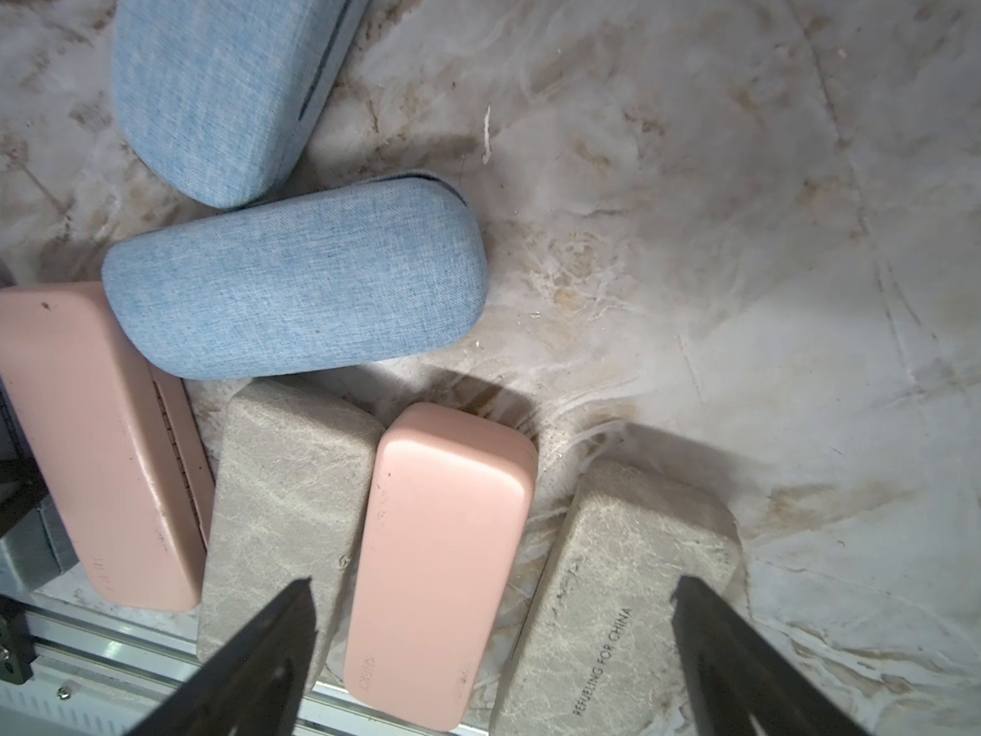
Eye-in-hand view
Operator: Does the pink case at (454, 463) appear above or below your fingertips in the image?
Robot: above
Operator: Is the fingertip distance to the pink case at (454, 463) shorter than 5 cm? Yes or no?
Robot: no
